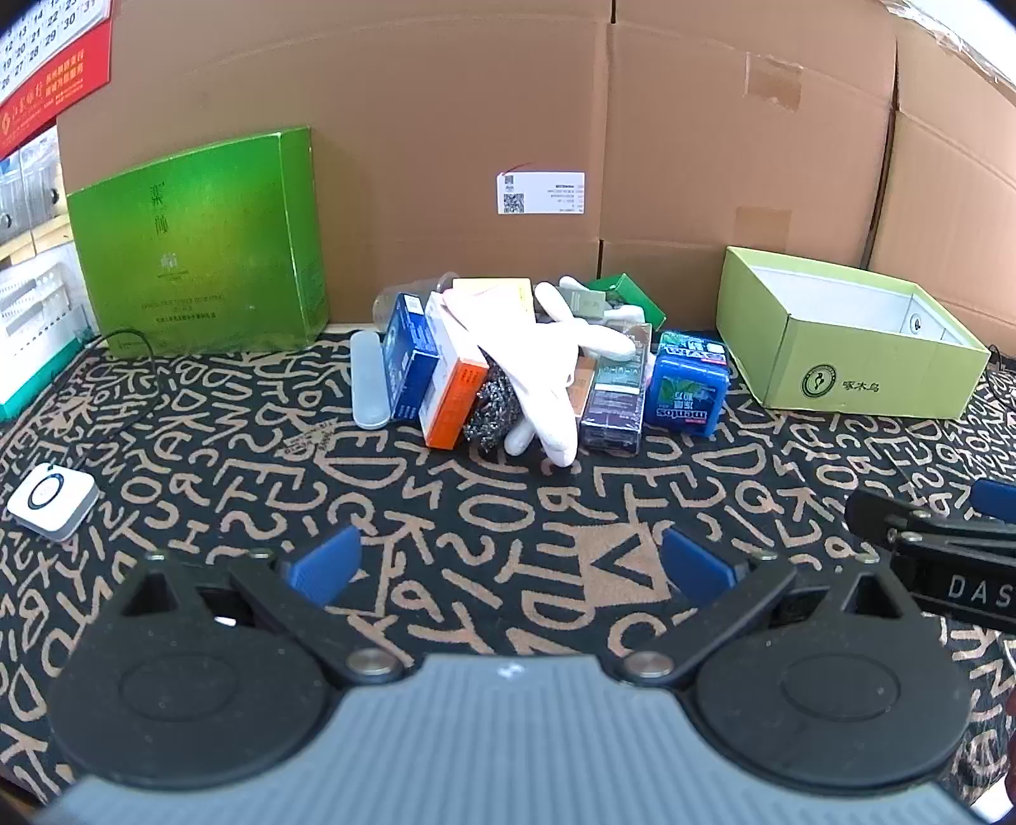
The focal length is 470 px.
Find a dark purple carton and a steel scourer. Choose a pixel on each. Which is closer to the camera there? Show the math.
Dark purple carton: at (616, 397), depth ≈ 32.6 cm
Steel scourer: at (493, 407), depth ≈ 29.5 cm
Comparison: 29.5 < 32.6
Closer: steel scourer
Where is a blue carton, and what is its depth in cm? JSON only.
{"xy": [410, 356], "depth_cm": 31.2}
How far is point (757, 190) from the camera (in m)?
0.394
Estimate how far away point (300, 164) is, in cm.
35.6
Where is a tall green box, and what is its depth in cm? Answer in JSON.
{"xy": [204, 248], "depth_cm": 35.3}
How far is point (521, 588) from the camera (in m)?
0.227
